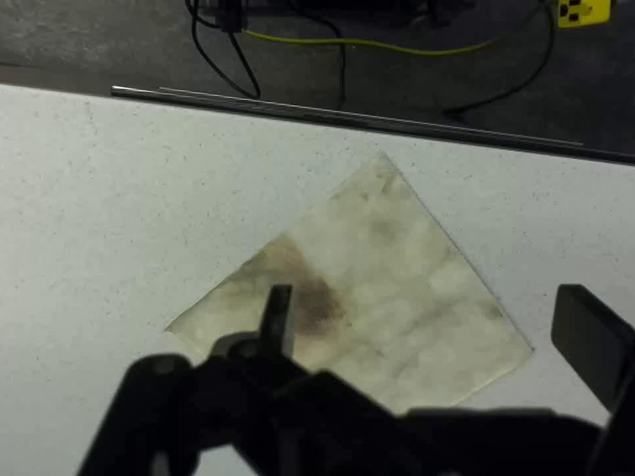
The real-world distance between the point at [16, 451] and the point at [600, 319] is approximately 662 mm.
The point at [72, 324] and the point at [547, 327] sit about 512 mm from each other.
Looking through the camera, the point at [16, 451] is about 579 mm away.
